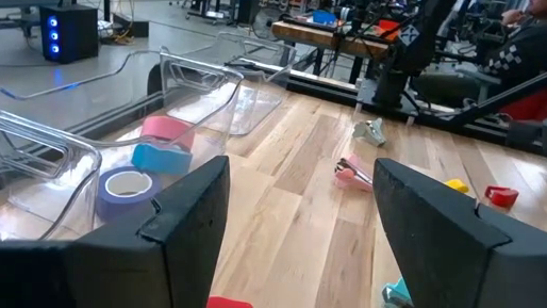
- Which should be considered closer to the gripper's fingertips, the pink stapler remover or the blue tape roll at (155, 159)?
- the blue tape roll
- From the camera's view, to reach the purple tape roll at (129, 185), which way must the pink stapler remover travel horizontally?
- left
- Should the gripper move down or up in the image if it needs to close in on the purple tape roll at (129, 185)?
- down
